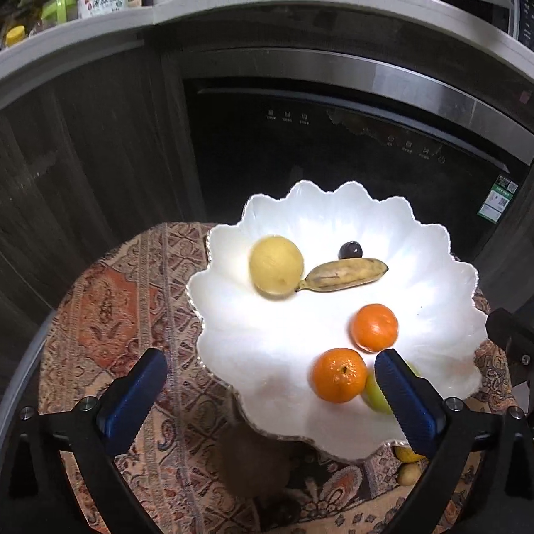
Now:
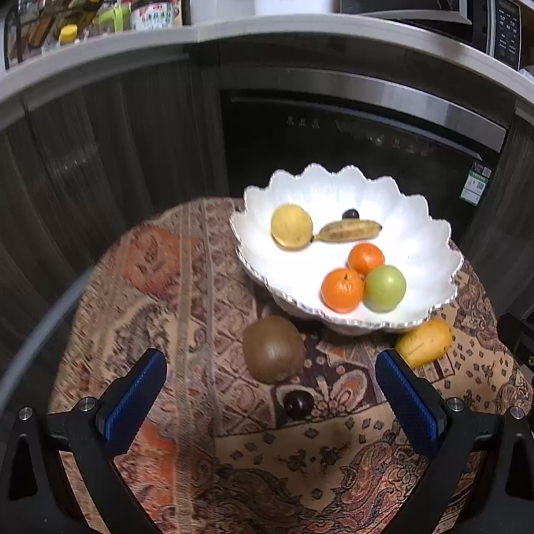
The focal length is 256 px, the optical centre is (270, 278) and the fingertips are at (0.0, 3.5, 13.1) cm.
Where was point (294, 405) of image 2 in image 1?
[278, 518]
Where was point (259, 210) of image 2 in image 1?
[230, 254]
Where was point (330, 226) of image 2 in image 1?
[324, 270]
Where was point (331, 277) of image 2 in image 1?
[324, 362]
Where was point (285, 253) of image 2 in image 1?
[267, 303]
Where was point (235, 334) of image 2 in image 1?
[208, 430]
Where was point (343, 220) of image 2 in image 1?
[340, 260]
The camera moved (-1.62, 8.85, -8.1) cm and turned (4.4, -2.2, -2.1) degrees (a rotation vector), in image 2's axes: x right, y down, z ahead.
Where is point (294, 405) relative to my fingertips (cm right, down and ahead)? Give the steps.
Same point in image 1: (278, 518)
Lens distortion: too large to triangulate
Estimated depth ~ 20.0 cm
Right of the camera ~ 2.1 cm
Down from the camera ~ 11.0 cm
Offset = (right, down, depth) - fingertips = (2.1, 11.0, 20.0) - (0.0, 3.5, 13.1) = (2.1, 7.5, 6.9) cm
Between the fingers? no
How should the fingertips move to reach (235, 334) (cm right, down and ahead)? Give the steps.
Same point in image 1: (208, 430)
Lens distortion: too large to triangulate
Estimated depth ~ 26.7 cm
Right of the camera ~ -3.7 cm
Down from the camera ~ 6.0 cm
Offset = (right, down, depth) - fingertips = (-3.7, 6.0, 26.7) - (0.0, 3.5, 13.1) = (-3.7, 2.5, 13.6) cm
Between the fingers? no
